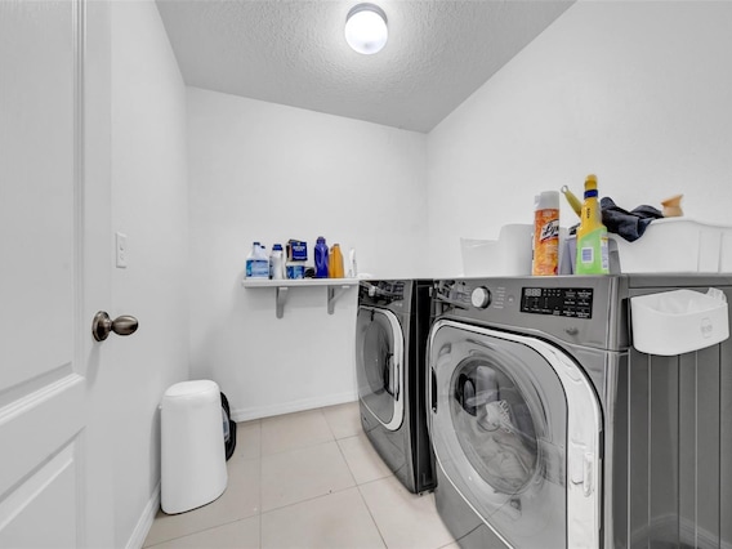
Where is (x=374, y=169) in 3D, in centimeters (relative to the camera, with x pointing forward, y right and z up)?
(267, 8, 93)

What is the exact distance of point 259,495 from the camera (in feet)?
4.92

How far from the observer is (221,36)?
69.1 inches

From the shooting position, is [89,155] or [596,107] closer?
[89,155]

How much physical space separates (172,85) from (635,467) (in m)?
2.64

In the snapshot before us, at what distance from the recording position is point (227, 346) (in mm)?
2236

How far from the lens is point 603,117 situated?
141 cm

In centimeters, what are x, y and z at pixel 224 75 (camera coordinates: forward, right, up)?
(207, -94, 134)

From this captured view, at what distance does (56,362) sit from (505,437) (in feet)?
3.72

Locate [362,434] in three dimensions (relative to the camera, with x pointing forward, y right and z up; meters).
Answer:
(2.01, -0.01, -1.07)

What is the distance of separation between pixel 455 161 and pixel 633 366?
2.16 meters

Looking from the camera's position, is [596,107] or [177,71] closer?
[596,107]

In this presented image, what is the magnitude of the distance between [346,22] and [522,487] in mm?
2198

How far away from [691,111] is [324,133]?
86.3 inches

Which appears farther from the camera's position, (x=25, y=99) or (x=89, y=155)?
(x=89, y=155)

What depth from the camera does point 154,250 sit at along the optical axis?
57.9 inches

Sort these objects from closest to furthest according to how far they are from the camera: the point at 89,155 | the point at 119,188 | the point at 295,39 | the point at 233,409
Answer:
the point at 89,155 < the point at 119,188 < the point at 295,39 < the point at 233,409

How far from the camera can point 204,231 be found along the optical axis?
7.25 feet

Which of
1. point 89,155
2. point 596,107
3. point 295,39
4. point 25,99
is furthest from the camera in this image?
point 295,39

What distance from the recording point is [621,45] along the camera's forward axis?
1.33 meters

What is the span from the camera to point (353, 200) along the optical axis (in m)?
2.60

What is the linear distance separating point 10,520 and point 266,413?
2.02 m

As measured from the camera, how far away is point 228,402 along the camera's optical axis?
2.19 meters
